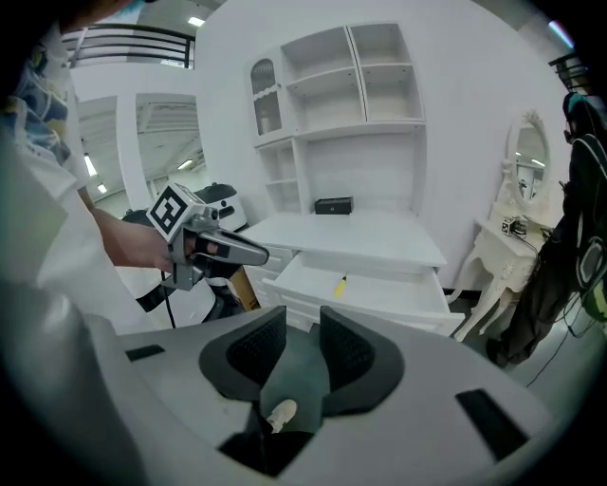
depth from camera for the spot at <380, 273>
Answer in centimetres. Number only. 57
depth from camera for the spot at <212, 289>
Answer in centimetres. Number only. 115
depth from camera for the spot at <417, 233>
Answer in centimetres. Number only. 57
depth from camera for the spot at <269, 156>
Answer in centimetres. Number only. 94
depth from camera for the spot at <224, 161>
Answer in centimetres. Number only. 129
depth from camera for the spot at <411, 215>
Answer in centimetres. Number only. 76
